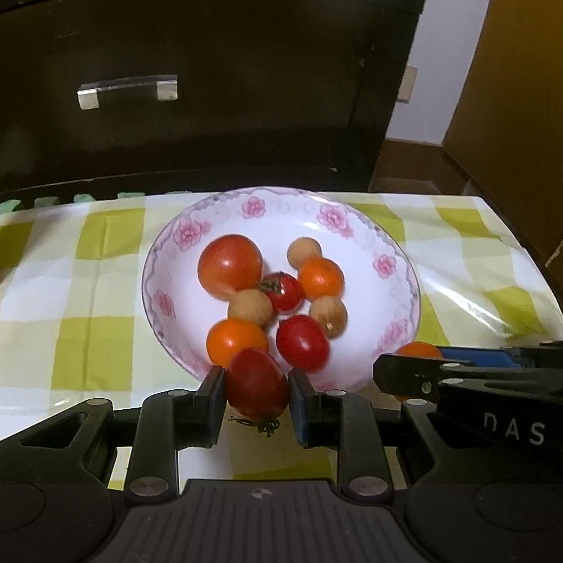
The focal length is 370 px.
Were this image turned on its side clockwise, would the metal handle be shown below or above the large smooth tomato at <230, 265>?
above
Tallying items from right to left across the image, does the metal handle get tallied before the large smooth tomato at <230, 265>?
no
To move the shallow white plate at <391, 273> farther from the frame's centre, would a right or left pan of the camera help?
left
